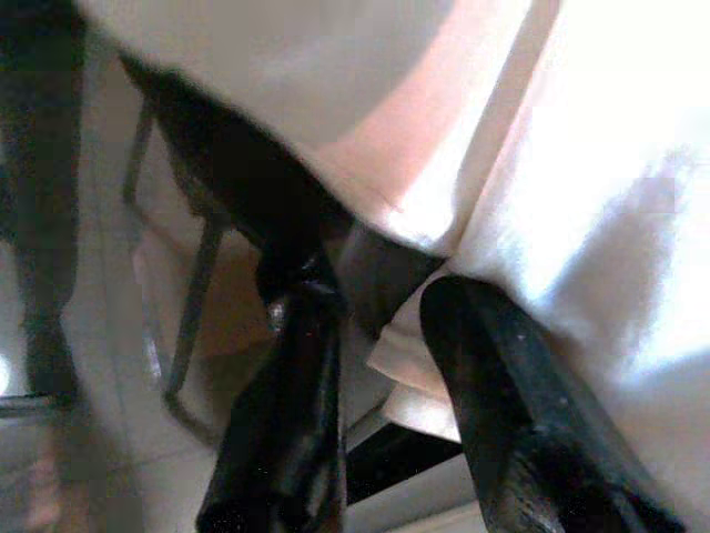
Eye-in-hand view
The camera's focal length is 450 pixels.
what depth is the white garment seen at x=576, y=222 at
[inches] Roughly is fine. 3in
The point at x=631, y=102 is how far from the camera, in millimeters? 66mm
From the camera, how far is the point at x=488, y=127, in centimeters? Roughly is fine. 7cm
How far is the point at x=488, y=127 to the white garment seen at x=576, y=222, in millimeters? 21mm
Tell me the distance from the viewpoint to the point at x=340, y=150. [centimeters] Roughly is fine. 8cm
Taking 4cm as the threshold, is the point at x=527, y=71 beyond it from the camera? yes
